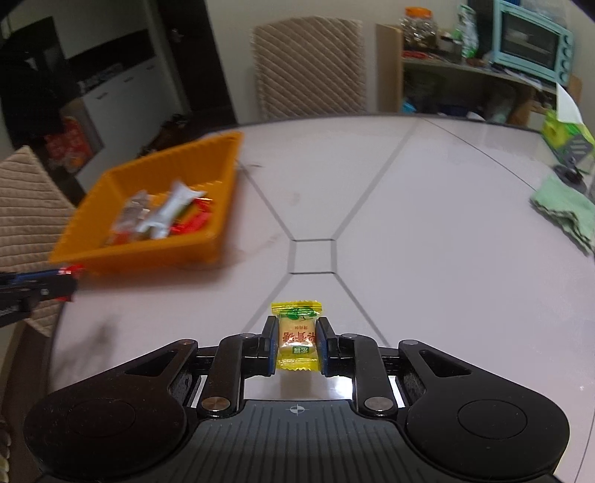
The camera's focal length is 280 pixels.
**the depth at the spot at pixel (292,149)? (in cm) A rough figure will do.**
About 45 centimeters.

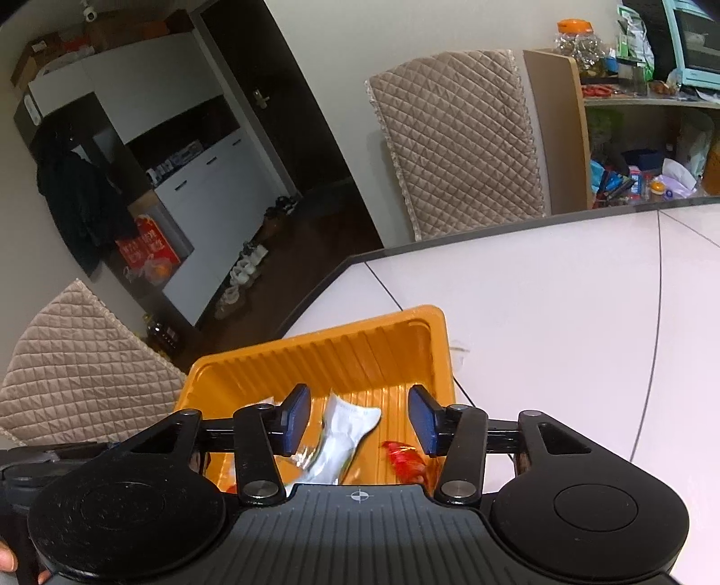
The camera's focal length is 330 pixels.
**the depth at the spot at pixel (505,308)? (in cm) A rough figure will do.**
About 32 centimeters.

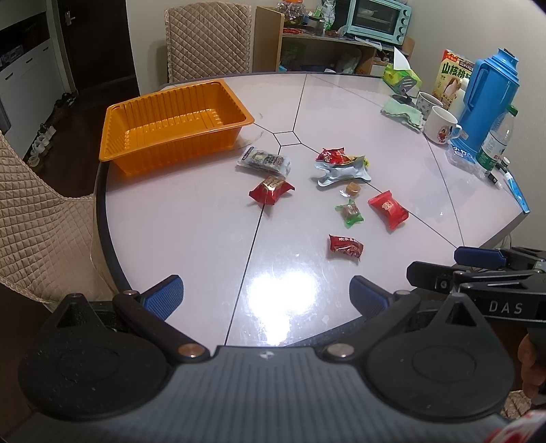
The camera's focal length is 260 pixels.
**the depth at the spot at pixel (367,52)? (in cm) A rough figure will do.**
About 119 centimeters.

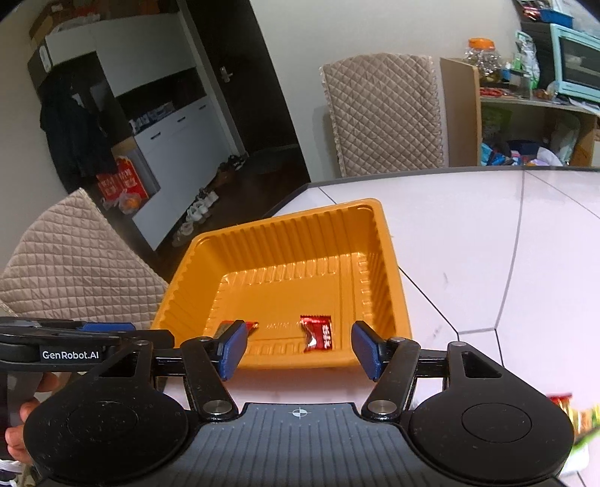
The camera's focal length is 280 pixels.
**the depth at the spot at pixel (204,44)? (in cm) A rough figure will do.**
About 223 centimeters.

